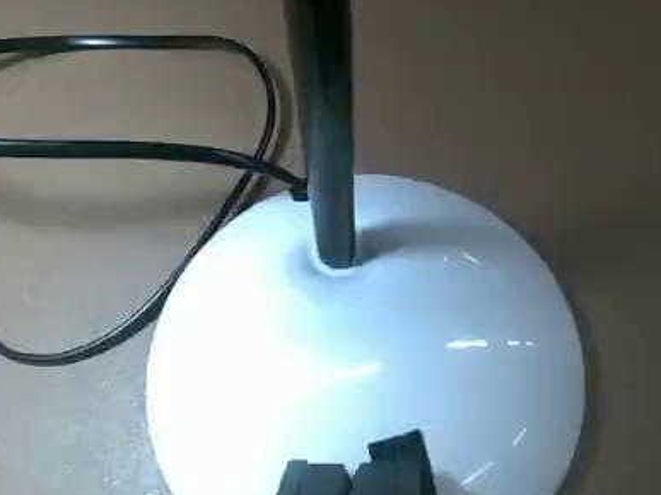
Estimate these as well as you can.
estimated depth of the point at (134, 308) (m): 0.23
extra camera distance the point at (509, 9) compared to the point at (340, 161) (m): 0.13
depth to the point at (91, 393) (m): 0.22
